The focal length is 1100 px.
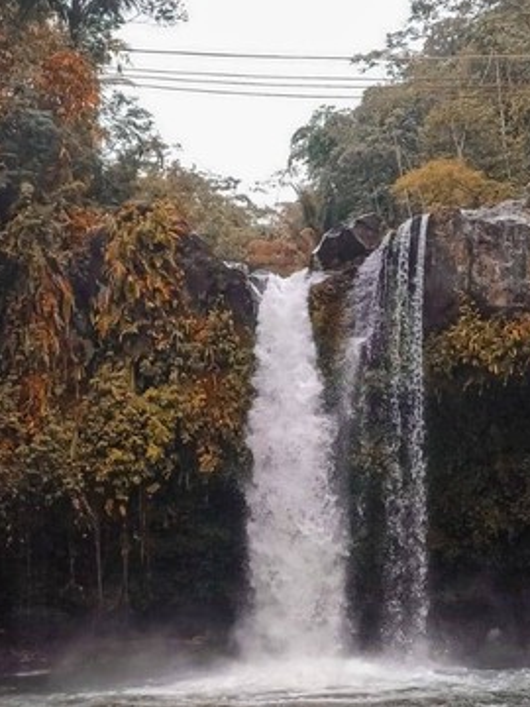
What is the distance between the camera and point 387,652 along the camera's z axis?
17.5 meters

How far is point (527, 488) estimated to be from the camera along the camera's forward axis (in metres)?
18.5

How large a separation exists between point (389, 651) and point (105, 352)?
679cm

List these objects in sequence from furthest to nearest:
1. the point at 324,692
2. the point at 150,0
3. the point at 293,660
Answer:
the point at 150,0 > the point at 293,660 > the point at 324,692

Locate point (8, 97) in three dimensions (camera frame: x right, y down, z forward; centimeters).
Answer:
(-478, -471, 2104)

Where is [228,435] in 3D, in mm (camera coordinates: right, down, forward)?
(-602, 1363, 18120)

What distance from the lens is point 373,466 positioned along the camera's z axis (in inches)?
718

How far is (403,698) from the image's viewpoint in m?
13.1

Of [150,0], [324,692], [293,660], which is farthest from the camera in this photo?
[150,0]

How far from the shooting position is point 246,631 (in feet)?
58.5

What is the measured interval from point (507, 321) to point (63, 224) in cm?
760

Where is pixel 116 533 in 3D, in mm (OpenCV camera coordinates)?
(-2432, 2955, 17830)

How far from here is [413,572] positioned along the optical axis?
18138 mm

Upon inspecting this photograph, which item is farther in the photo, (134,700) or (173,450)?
(173,450)

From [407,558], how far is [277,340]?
4.32 metres

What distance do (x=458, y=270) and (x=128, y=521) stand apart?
6715mm

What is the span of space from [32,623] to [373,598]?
18.6 ft

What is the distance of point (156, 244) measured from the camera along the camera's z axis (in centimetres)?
1871

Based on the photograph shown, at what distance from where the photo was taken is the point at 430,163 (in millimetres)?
28505

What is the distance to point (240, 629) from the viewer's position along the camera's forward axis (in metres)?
17.9

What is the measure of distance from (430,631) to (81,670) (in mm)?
5814

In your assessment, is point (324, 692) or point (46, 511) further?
point (46, 511)

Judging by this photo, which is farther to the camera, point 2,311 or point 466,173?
point 466,173
